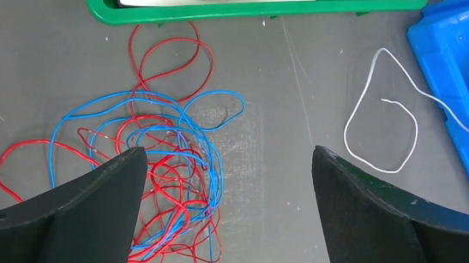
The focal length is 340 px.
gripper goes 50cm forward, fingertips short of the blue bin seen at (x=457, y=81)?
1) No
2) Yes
1)

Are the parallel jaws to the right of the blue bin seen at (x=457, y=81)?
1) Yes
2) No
2)

